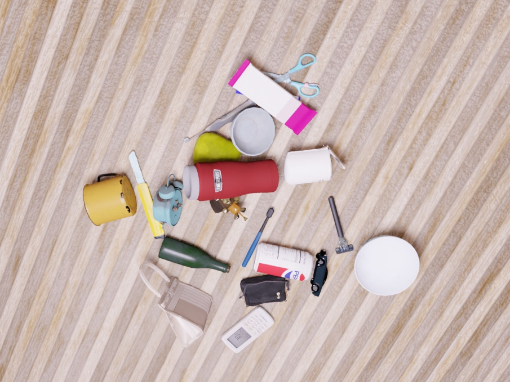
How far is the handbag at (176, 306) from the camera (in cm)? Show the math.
Edge pixels: (147, 260), (195, 341)
Real size: about 21.9 cm
Apparent size = sqrt((195 - 147)^2 + (341 - 260)^2) = 94 px
Focal length: about 520 px
Distance from the camera = focal length * real size / apparent size = 520 * 21.9 / 94 = 121.1 cm
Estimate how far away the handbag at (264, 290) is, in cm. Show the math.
Edge pixels: (241, 292), (289, 285)
Real size: about 11.8 cm
Apparent size = sqrt((289 - 241)^2 + (292 - 285)^2) = 49 px
Distance from the camera = focal length * real size / apparent size = 520 * 11.8 / 49 = 125.2 cm
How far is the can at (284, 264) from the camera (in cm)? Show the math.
Edge pixels: (254, 256), (313, 268)
Real size: about 14.2 cm
Apparent size = sqrt((313 - 254)^2 + (268 - 256)^2) = 60 px
Distance from the camera = focal length * real size / apparent size = 520 * 14.2 / 60 = 123.1 cm
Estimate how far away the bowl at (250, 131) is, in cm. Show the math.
Edge pixels: (253, 106), (253, 156)
Real size: about 11.0 cm
Apparent size = 156 - 106 = 50 px
Distance from the camera = focal length * real size / apparent size = 520 * 11.0 / 50 = 114.4 cm
